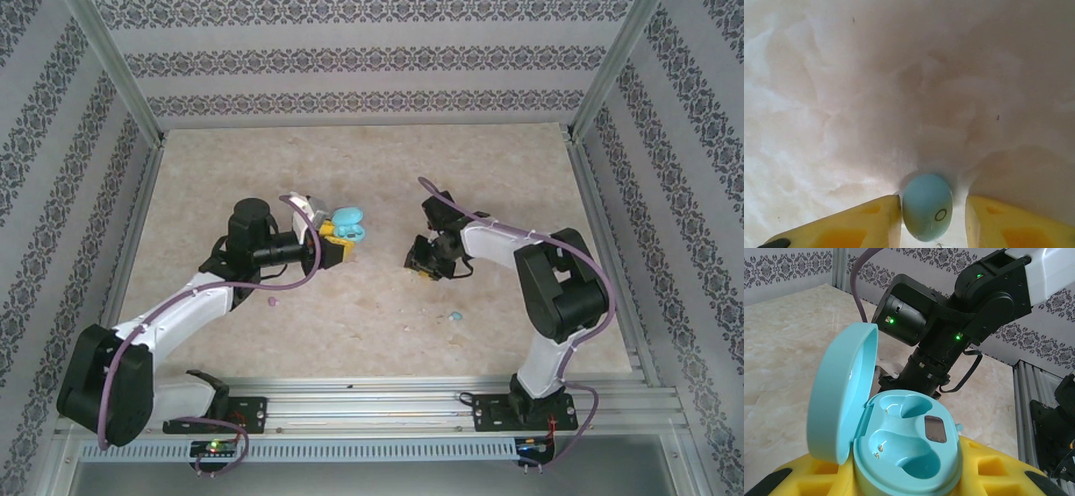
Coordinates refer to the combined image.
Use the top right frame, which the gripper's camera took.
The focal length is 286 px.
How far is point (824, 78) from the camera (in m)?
0.096
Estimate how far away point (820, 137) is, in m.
0.109
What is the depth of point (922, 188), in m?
0.086
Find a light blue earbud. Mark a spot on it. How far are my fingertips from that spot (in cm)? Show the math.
Where the fingertips would meet: pixel (934, 208), depth ~ 9.3 cm
Light blue earbud: pixel (926, 207), depth ~ 8.3 cm
Forward = object depth - fingertip depth = 8.3 - 9.3 = -1.0 cm
Right of the fingertips ~ -0.2 cm
Down from the fingertips ~ -0.4 cm
Distance = sqrt(forward**2 + right**2 + down**2) = sqrt((-1.0)**2 + (-0.2)**2 + (-0.4)**2) = 1.1 cm
